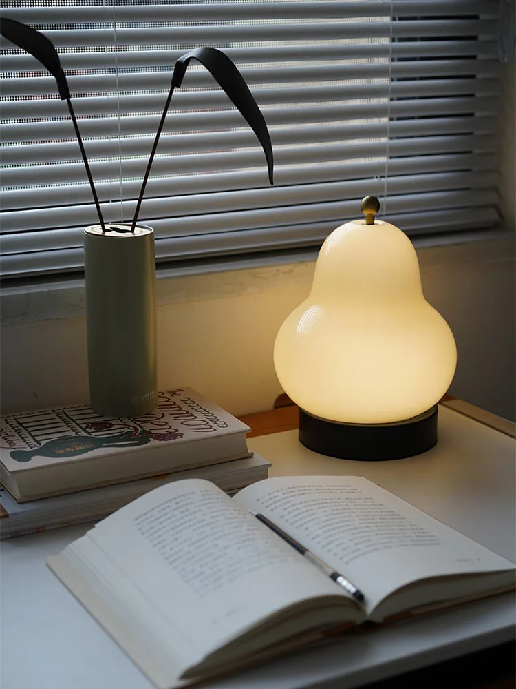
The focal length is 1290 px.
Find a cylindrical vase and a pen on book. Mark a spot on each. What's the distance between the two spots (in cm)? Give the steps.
Cylindrical vase: at (121, 318), depth ≈ 115.2 cm
Pen on book: at (312, 558), depth ≈ 98.3 cm
Offset across the image ≈ 24.7 cm
Depth offset = 115.2 − 98.3 = 16.9 cm
Distance = √(offset across the image² + depth offset²) = √(24.7² + 16.9²) = 29.9 cm
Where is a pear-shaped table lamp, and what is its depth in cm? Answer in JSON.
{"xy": [367, 347], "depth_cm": 116.9}
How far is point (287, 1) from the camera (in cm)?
131.5
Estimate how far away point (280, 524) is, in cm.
102.8
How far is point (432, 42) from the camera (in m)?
1.41
